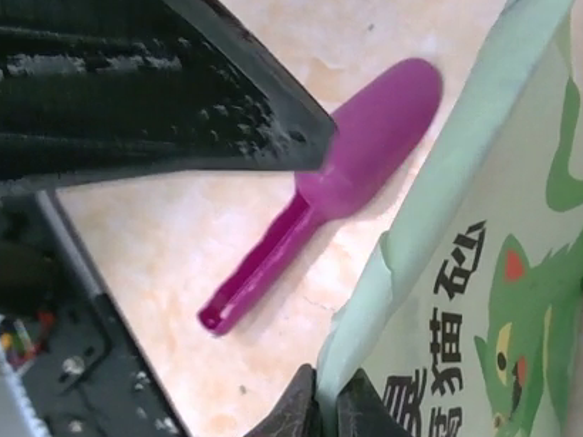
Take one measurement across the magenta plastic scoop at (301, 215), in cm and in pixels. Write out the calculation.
Real size ≈ 23.4 cm
Edge pixels: (206, 328), (430, 64)
Size in pixels = √((430 − 206)² + (328 − 64)²) = 346 px
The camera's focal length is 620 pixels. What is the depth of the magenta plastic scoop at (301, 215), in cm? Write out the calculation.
Distance = focal length × real size / size in pixels = 620 × 23.4 / 346 = 41.9 cm
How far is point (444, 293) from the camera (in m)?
0.17
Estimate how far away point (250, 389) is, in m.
0.44
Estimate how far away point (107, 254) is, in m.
0.51
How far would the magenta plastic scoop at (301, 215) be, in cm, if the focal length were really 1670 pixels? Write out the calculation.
Distance = focal length × real size / size in pixels = 1670 × 23.4 / 346 = 112.9 cm
